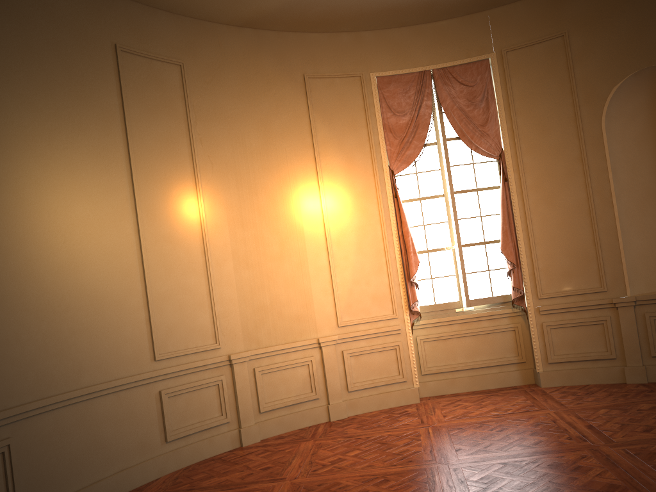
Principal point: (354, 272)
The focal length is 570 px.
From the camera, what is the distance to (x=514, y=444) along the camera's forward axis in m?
4.35

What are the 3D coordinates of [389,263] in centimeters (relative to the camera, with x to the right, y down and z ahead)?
(39, -10, 637)

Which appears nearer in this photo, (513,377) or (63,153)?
(63,153)

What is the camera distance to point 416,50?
21.4 feet

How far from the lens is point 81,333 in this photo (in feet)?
14.3

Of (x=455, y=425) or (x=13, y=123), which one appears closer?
(x=13, y=123)

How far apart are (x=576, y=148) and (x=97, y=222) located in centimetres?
479

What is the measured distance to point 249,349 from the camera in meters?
5.67

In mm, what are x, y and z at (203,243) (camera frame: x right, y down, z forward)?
(-1454, -281, 5475)

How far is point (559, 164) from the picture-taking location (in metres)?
6.16

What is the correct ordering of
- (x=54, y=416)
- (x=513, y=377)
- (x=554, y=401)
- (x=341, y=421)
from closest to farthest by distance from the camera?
(x=54, y=416)
(x=554, y=401)
(x=341, y=421)
(x=513, y=377)

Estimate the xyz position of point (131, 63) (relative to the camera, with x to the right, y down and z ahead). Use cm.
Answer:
(-202, -189, 513)

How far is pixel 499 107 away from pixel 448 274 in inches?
77.3

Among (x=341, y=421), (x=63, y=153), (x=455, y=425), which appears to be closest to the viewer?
(x=63, y=153)

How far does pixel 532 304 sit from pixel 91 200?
4529 millimetres

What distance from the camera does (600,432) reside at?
4369mm

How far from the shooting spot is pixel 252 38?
6.06 meters

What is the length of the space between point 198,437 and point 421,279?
3.01 m

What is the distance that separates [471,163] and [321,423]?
11.0ft

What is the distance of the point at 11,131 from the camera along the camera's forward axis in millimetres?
4017

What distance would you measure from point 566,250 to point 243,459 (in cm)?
395

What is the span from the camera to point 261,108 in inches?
237

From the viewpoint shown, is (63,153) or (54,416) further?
(63,153)
